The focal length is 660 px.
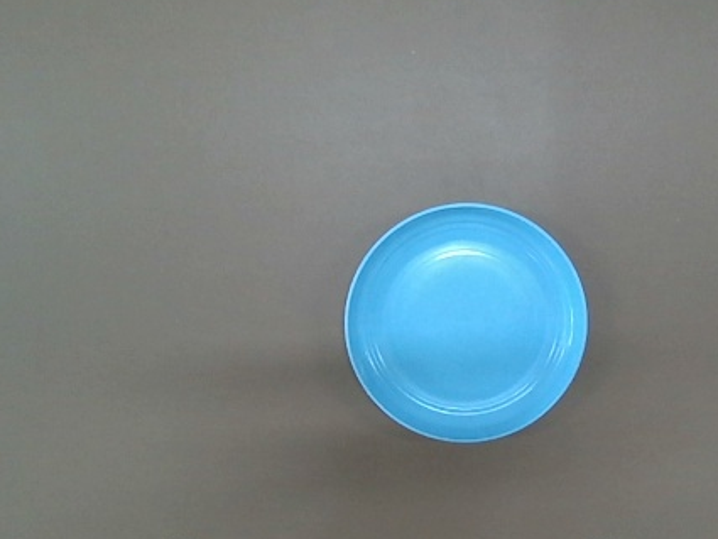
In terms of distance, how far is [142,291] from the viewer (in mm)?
573

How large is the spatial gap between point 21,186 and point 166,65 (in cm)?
15.7

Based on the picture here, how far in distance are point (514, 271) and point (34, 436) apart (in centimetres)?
43.7

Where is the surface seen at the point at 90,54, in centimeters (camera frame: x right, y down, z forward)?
(-21.3, -17.1, 56.3)

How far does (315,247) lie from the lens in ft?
1.826

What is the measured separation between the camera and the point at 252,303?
1.853 ft

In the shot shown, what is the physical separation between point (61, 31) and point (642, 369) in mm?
553

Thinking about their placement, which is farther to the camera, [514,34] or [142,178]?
[142,178]

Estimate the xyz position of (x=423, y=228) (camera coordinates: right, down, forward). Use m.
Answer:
(0.053, -0.032, 0.533)

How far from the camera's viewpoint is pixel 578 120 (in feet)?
1.731

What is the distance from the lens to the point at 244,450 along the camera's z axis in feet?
1.885

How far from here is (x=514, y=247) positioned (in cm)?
53.3

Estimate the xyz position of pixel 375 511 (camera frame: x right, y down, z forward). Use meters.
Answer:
(0.015, 0.213, 0.567)

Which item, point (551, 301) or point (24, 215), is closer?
point (551, 301)

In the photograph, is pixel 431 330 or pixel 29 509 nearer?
pixel 431 330

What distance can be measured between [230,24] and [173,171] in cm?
12.7

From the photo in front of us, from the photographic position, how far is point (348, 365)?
561 millimetres

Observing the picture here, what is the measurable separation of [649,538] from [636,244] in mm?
264

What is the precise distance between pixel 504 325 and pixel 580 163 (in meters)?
0.148

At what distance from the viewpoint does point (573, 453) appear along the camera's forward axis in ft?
1.792

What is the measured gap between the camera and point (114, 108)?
22.23 inches
